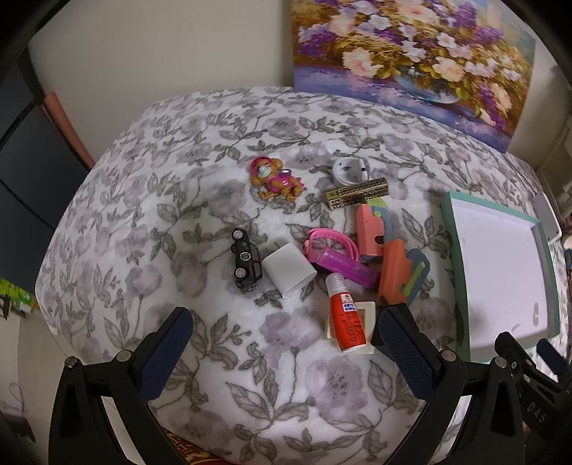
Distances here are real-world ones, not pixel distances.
The straight-line distance between pixel column 181, row 225 and pixel column 442, row 218 is 37.6 centimeters.
Pixel column 442, row 218 is at a depth of 25.7 centimeters.
The camera is separated from pixel column 181, row 225 by 28.3 centimeters.
The distance of pixel column 370, row 71 from pixel column 382, row 376 is about 54.5 centimeters.
Measured from the camera, pixel column 176, row 160 is 35.3 centimeters away.
